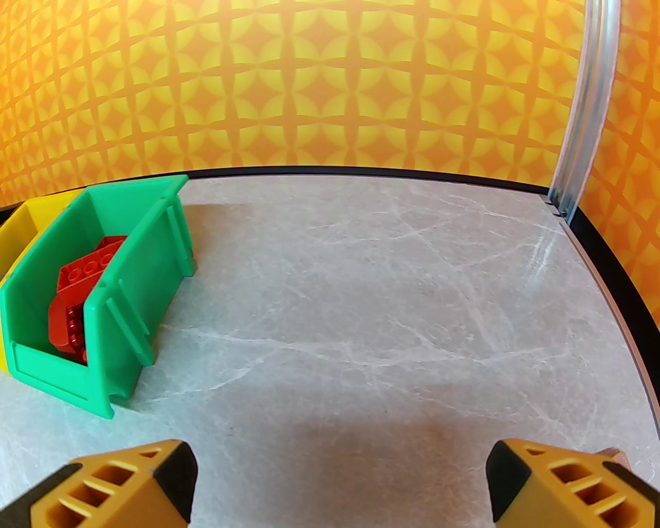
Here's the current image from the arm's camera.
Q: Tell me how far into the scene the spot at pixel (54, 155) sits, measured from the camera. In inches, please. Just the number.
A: 16.0
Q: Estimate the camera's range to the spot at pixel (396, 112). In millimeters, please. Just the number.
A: 377
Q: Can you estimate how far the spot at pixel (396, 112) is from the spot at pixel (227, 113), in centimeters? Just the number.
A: 21.2
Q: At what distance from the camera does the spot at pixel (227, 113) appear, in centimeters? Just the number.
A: 38.6
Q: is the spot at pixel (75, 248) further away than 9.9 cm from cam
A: Yes.
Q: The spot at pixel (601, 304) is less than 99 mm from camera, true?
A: No.
